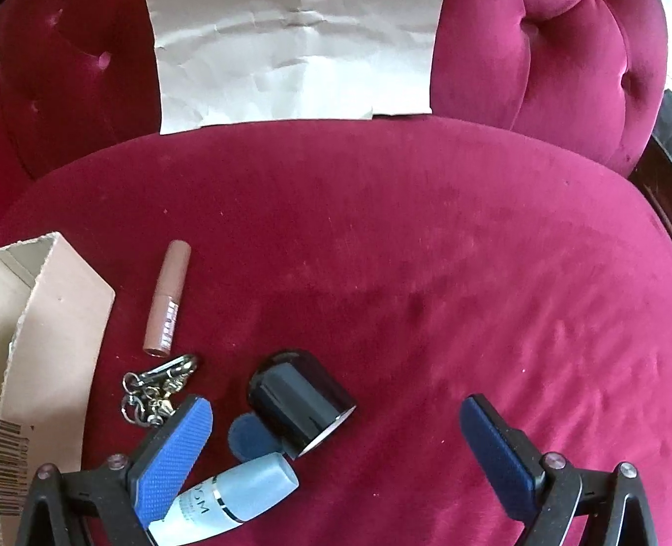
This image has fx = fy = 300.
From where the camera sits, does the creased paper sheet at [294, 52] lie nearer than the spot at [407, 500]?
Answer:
No
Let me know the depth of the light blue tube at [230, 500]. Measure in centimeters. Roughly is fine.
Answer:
~9 centimeters
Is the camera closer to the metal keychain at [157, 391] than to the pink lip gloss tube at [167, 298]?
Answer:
Yes
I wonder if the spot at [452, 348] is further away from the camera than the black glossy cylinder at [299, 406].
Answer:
Yes
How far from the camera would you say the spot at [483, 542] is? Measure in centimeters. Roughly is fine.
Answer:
~9 centimeters
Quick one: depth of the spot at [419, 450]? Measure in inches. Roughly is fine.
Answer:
~5 inches
